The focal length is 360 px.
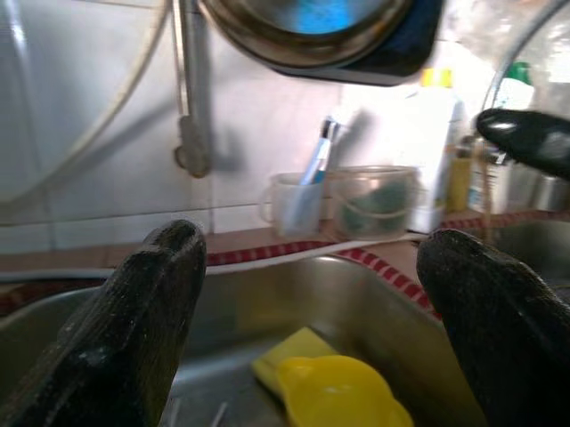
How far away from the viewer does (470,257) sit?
8.0 cm

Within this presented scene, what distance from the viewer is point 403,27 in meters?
0.459

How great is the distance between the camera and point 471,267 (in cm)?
7.9

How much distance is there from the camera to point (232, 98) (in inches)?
17.81

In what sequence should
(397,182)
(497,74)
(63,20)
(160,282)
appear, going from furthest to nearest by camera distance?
(497,74) > (397,182) > (63,20) > (160,282)

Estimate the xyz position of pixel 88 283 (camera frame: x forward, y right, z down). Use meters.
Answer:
(0.373, -0.211, 0.074)

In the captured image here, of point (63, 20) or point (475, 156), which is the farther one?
point (475, 156)

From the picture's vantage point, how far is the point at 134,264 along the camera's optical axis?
0.235 ft

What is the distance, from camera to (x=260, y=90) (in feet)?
1.522

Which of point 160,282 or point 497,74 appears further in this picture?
point 497,74

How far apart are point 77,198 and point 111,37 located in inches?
7.28

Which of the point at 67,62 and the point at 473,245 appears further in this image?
the point at 67,62

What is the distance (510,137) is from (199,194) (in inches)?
14.54

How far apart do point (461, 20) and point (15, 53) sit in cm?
58.5

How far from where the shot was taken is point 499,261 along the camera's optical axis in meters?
0.076

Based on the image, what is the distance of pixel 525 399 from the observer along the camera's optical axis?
6.4cm

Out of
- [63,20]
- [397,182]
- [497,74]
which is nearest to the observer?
[63,20]

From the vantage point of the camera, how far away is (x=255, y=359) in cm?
46.5

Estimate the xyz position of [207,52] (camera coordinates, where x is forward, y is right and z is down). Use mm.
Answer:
(423, -98, -190)

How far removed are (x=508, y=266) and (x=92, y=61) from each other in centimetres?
43.8

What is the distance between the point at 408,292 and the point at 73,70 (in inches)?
16.90

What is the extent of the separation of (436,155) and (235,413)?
41.2 cm

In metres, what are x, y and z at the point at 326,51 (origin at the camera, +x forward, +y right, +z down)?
(0.419, 0.043, -0.189)
